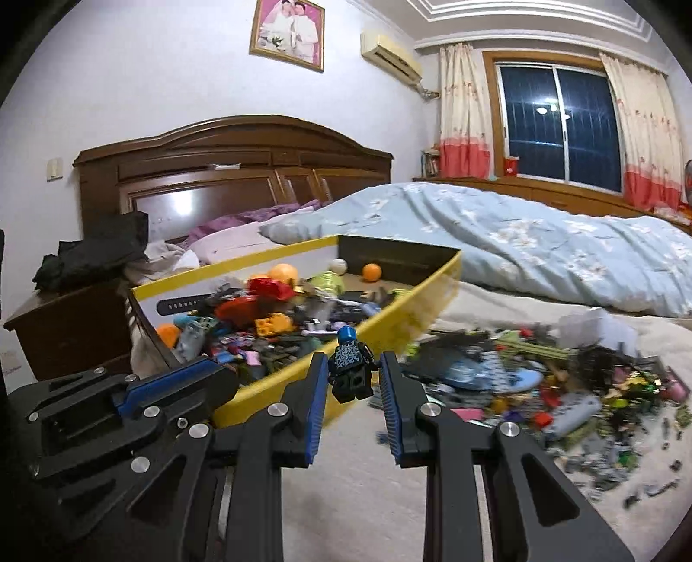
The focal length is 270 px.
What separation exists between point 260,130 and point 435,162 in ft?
6.329

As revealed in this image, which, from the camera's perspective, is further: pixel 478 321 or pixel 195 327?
pixel 478 321

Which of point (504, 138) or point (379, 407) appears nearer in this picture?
point (379, 407)

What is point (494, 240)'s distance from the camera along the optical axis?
60.0 cm

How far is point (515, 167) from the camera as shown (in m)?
2.099

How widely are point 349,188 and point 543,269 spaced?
1.330 meters

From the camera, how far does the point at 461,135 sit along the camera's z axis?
6.784 ft

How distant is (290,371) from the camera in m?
0.154

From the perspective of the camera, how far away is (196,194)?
886mm

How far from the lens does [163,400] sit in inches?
3.13

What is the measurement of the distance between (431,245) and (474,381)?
0.352m

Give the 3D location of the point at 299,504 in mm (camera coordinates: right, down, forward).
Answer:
(-37, 153, 139)

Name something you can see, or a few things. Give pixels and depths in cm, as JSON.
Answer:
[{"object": "yellow box", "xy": [411, 311], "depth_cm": 29.1}, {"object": "blue quilt", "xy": [541, 242], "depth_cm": 53.5}, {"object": "beige blanket", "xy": [346, 497], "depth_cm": 14.6}, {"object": "small minifigure", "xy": [349, 372], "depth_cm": 11.5}, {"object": "wooden headboard", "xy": [234, 164], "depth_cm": 104.8}]

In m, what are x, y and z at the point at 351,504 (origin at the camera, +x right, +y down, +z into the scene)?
(0.000, 0.151, 0.141)

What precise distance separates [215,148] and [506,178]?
2.449 m

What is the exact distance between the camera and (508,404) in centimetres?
20.2

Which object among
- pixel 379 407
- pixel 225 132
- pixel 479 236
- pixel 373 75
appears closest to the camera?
pixel 379 407

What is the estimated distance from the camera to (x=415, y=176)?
2458mm
